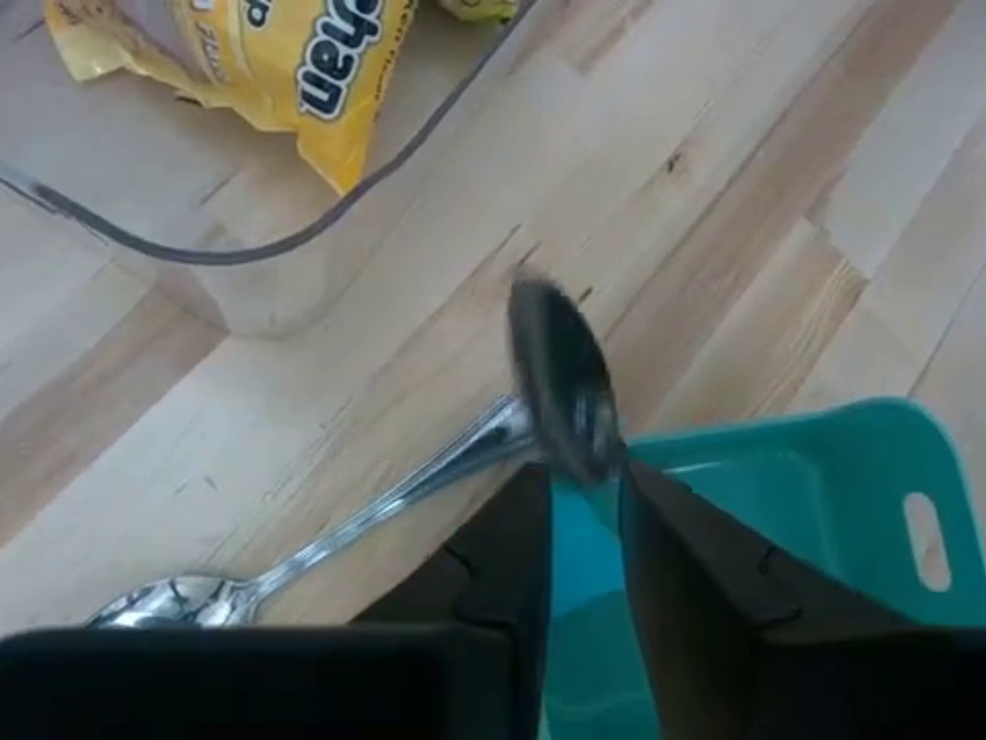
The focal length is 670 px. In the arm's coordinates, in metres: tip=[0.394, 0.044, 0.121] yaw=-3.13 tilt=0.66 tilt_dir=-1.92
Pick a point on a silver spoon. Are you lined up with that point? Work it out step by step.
Silver spoon: pixel (183, 599)
Spot straight below the gripper: (463, 526)
Offset right in the picture: about -0.084 m
Offset up in the picture: about -0.022 m
Picture right, in the arm's axes = (cos(yaw), sin(yaw)) = (cos(-3.13), sin(-3.13)) = (-1.000, -0.012)
Picture up, in the arm's axes = (-sin(yaw), cos(yaw)) = (0.012, -1.000)
Move = offset right * picture right + offset up * picture up = -0.084 * (-1.000, -0.012) + (-0.022) * (0.012, -1.000) = (0.084, 0.023) m
Goal = tip + move = (0.394, 0.044) + (0.084, 0.023) = (0.478, 0.067) m
Length of the move = sqrt(0.084^2 + 0.023^2) = 0.087 m
Lined up (within 0.02 m)? 0.087 >= 0.02, so no
